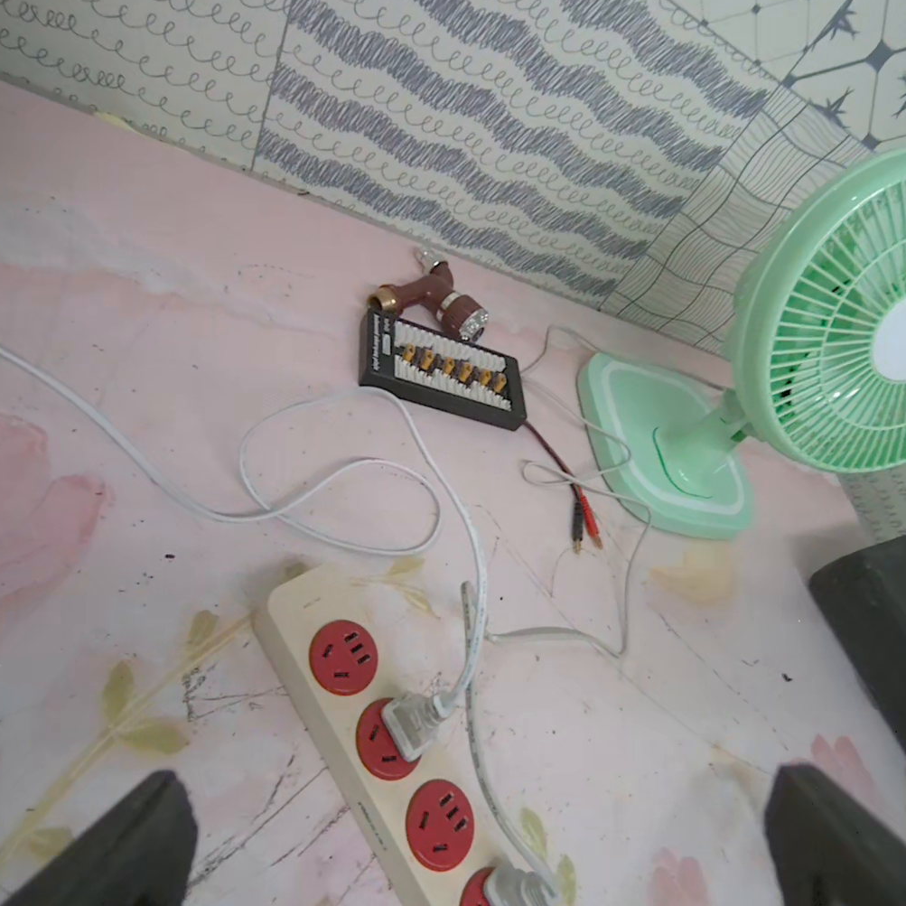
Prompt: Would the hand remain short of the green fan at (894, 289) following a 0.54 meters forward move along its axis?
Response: Nope

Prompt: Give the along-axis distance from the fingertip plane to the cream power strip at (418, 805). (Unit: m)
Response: Roughly 0.132 meters

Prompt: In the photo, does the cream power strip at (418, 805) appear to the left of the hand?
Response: Yep

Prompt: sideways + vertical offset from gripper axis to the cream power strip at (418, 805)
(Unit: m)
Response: 0.031 meters to the left; 0.189 meters down

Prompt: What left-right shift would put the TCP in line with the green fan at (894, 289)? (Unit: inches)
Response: 10.6 inches to the right

